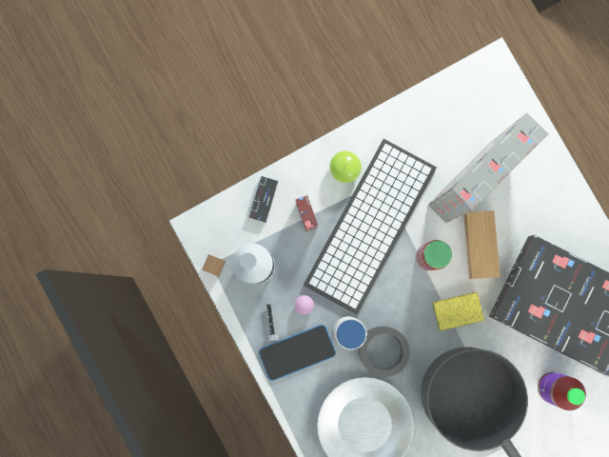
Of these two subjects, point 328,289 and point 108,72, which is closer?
point 328,289

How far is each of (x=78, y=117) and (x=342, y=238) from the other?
1.121m

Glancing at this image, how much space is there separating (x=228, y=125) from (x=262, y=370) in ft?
3.208

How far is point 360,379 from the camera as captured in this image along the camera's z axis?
181.3 cm

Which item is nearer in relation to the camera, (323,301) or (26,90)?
(323,301)

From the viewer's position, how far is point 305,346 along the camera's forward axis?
1.834 m

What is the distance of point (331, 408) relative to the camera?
5.968 feet

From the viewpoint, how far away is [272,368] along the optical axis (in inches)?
72.06

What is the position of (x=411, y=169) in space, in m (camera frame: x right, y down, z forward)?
(0.228, -0.125, 1.856)

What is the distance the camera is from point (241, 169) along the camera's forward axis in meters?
2.582

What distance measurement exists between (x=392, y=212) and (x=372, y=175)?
0.090 meters

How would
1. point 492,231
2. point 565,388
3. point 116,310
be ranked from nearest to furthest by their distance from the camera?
point 565,388
point 492,231
point 116,310

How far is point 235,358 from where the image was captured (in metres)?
2.541

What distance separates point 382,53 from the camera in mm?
2608

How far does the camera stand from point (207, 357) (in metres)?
2.541

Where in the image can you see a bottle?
[253, 264]

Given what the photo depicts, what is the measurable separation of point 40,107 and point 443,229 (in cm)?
136.2

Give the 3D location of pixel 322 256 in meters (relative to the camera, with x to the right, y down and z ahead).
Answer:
(0.037, 0.059, 1.842)
